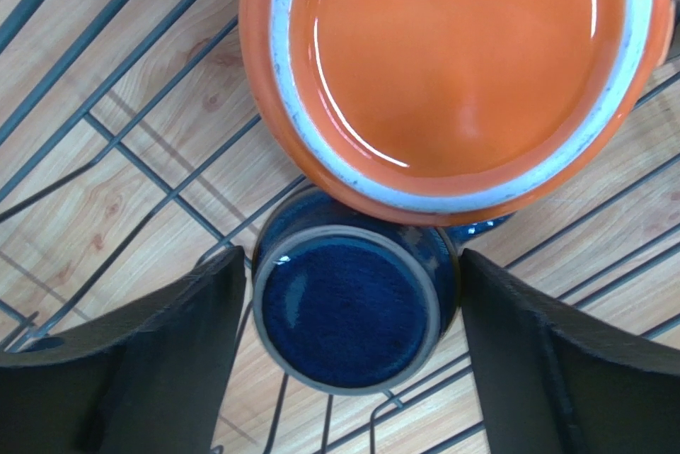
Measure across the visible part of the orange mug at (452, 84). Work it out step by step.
Physical size ≈ 7.8 cm
Edge pixels: (250, 84), (645, 84)
Apparent size = 645 − 250 = 395 px
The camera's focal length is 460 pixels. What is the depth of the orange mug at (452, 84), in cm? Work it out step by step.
Depth = focal length × physical size / apparent size = 460 × 7.8 / 395 = 9.1 cm
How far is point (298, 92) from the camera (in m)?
0.087
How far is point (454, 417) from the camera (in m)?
0.282
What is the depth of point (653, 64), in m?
0.090
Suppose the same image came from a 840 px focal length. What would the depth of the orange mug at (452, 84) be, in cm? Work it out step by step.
Depth = focal length × physical size / apparent size = 840 × 7.8 / 395 = 16.6 cm
